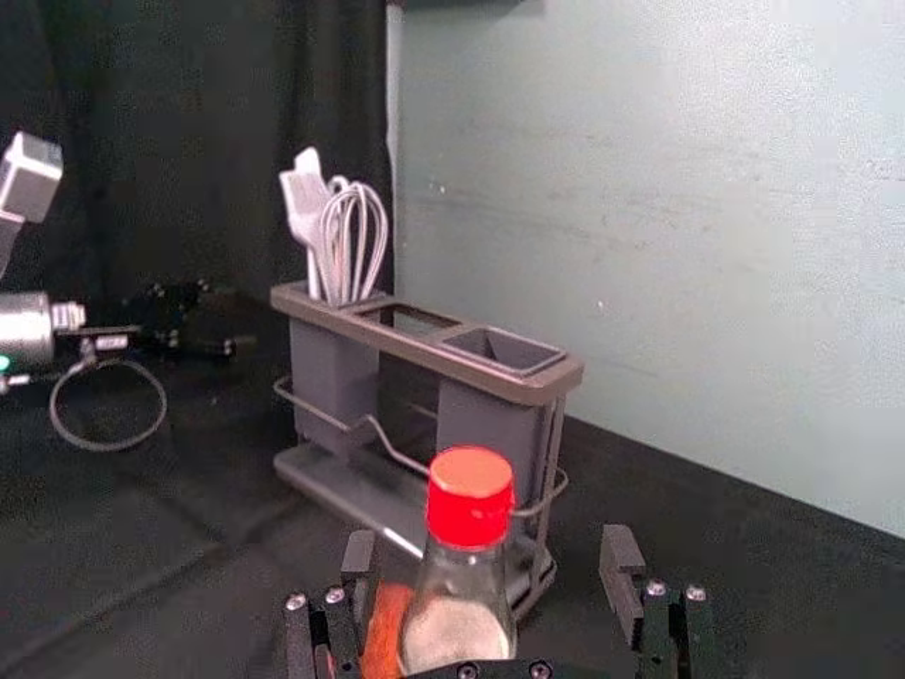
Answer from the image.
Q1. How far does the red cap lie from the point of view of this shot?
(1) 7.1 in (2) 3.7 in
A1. 1

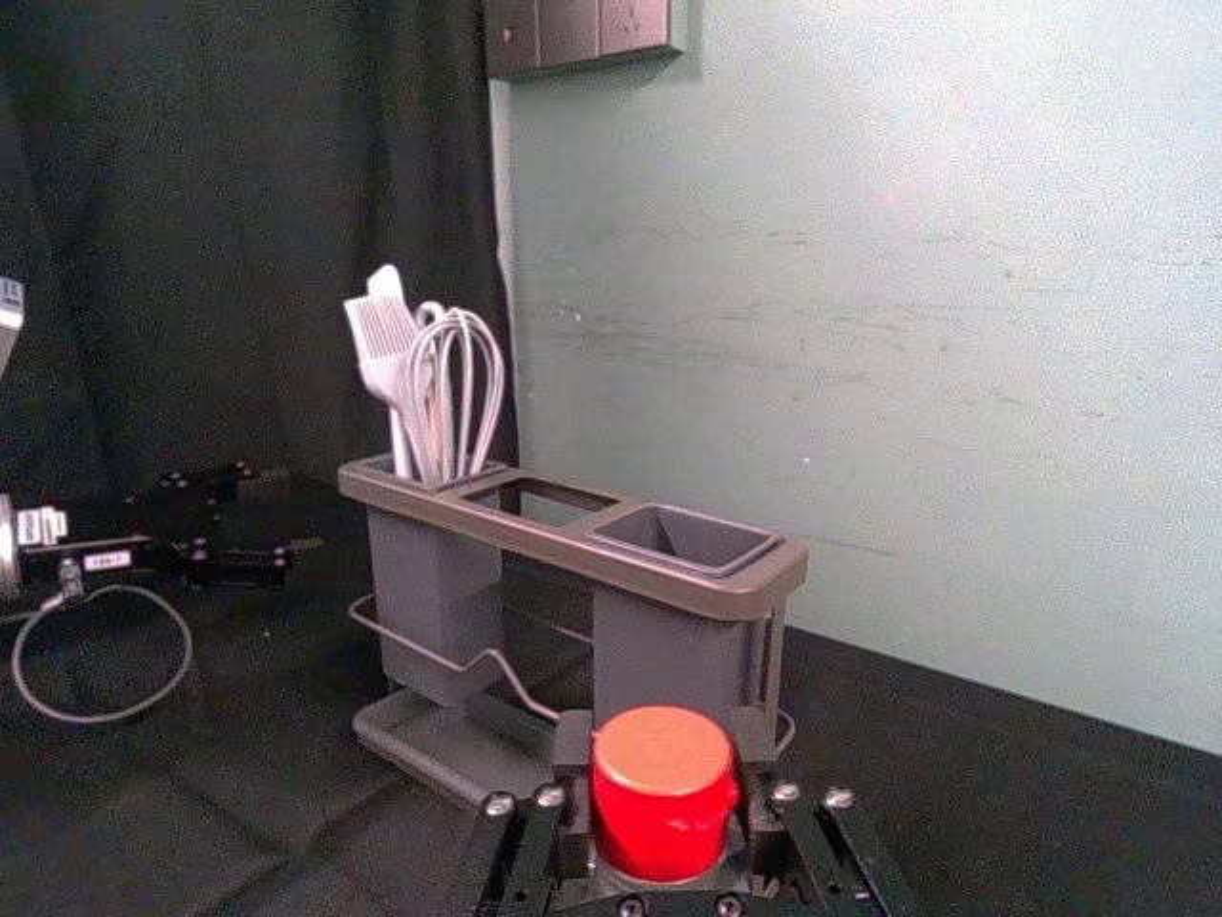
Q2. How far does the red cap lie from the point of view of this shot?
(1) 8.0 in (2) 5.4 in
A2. 2

